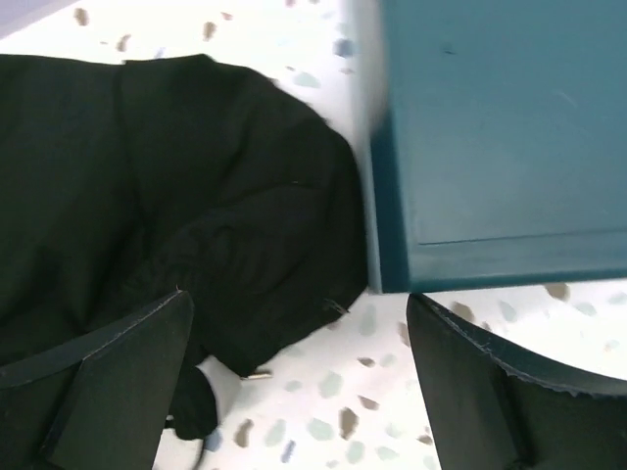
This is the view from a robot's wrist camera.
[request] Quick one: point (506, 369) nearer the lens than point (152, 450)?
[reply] yep
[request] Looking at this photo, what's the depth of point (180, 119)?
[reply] approximately 263 millimetres
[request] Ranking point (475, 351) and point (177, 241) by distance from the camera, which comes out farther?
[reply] point (177, 241)
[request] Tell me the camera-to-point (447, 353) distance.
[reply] approximately 105 millimetres
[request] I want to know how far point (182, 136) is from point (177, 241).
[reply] approximately 82 millimetres
